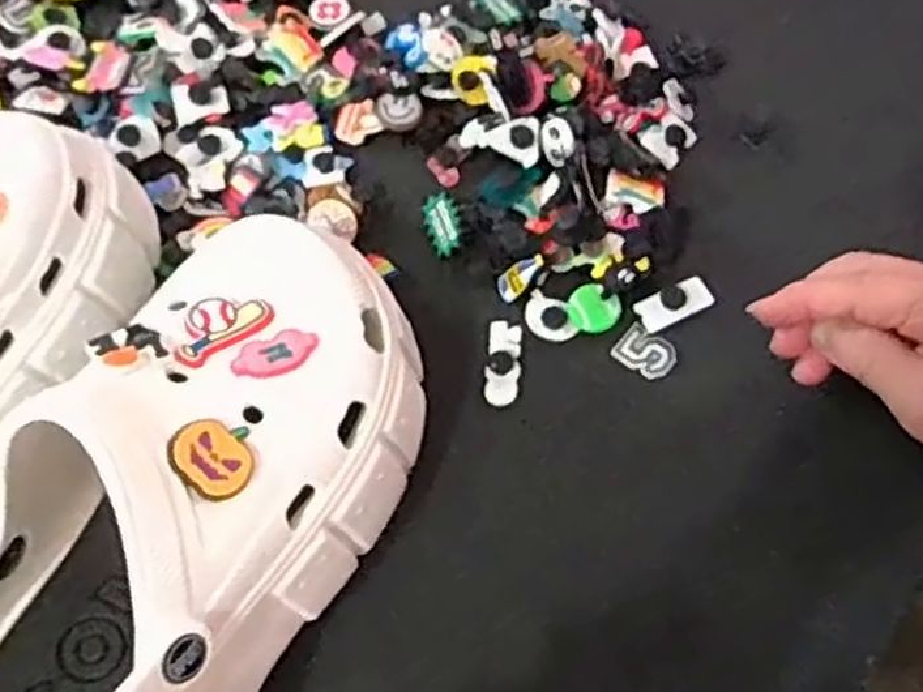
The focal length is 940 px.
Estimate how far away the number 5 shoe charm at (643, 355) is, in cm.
42.2
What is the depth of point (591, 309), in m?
0.422
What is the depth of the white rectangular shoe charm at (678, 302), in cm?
42.5
